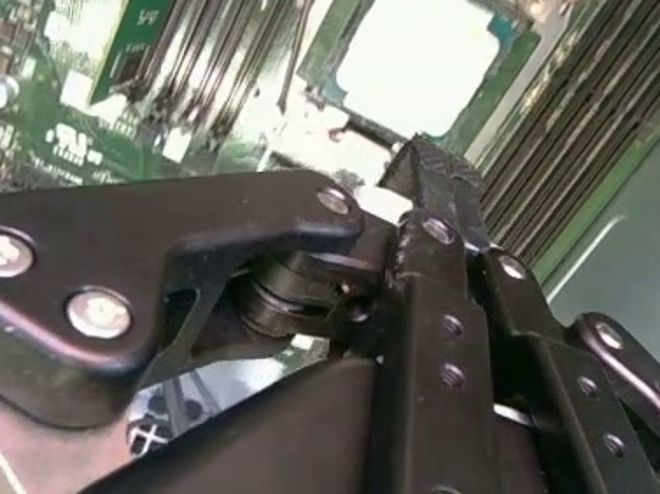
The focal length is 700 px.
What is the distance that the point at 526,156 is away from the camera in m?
0.24

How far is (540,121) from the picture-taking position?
23.6 centimetres

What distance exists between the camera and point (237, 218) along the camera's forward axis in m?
0.10

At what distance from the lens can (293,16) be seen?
0.23m

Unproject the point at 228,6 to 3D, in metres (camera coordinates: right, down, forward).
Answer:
(-0.032, -0.078, 0.224)

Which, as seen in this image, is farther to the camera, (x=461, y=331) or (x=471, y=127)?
(x=471, y=127)

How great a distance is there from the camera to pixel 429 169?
151mm

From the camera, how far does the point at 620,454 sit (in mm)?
82

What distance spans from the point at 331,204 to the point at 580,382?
0.05 metres

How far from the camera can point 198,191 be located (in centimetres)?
9.9

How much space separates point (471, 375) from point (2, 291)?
5.2cm

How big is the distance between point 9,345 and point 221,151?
19.4cm

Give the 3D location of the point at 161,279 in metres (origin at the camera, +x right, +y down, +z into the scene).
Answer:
(-0.019, 0.004, 0.080)

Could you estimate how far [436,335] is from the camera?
0.09 m

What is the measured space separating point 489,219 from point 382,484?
202mm

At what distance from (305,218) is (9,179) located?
0.656ft

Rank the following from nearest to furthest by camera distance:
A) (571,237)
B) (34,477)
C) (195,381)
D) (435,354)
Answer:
(34,477)
(435,354)
(571,237)
(195,381)

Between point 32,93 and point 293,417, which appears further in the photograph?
point 32,93

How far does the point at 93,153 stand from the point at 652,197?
200mm

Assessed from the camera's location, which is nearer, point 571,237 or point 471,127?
point 471,127

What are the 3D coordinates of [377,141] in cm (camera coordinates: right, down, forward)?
(1.7, -3.7, 24.2)

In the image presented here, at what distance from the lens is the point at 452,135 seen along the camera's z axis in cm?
24.1

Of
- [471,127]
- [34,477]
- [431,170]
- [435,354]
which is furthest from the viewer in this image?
[471,127]
